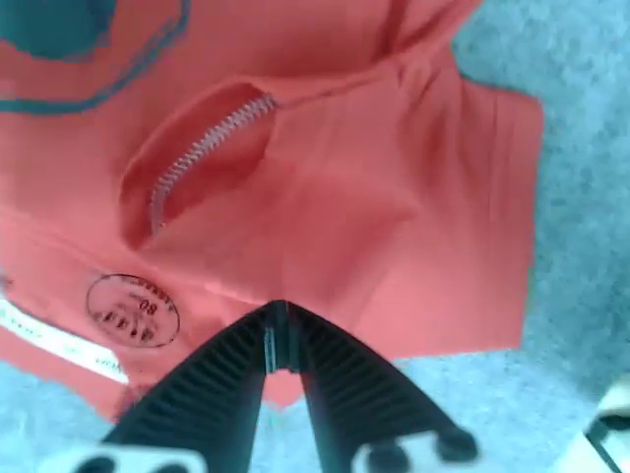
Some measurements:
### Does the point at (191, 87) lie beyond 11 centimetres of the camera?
Yes

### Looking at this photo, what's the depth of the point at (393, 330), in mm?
Close to 194 millimetres.

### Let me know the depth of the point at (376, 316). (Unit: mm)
The depth is 191 millimetres.

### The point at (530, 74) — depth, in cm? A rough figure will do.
Approximately 16 centimetres.

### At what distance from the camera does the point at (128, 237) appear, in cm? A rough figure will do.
14 centimetres or so.

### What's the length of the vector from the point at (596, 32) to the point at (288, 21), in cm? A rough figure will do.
Straight line: 10 centimetres.

